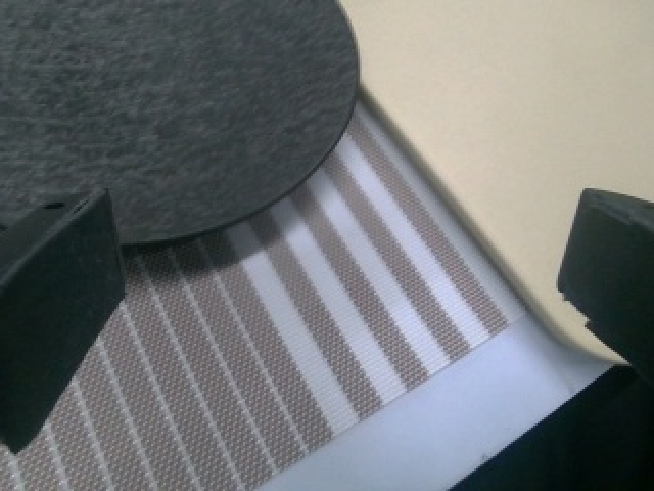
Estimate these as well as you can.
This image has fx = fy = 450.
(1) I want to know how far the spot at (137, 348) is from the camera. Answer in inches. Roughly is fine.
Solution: 7 in
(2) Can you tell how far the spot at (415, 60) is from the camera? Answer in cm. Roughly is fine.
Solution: 25 cm
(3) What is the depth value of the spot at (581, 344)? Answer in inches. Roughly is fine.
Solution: 7 in
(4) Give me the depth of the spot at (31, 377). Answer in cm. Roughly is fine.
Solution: 6 cm
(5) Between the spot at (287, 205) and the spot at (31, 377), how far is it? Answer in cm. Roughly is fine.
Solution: 15 cm
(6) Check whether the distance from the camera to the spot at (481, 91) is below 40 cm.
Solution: yes
